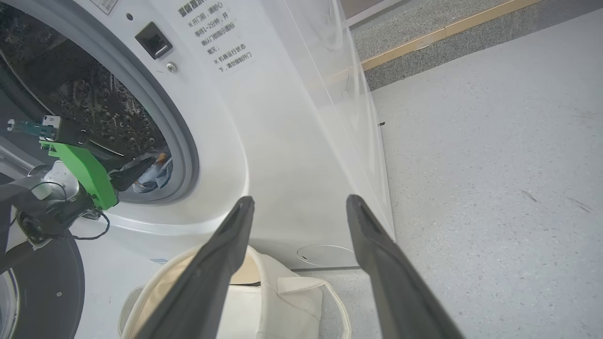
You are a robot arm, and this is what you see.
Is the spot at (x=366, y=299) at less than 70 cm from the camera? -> Yes.
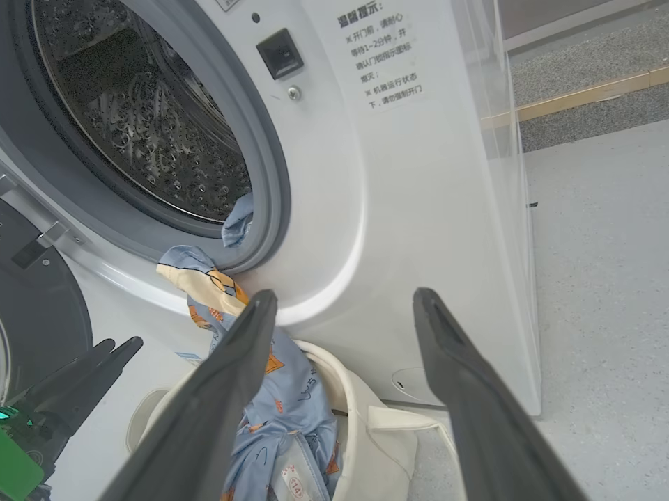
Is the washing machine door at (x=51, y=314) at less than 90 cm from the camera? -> Yes.
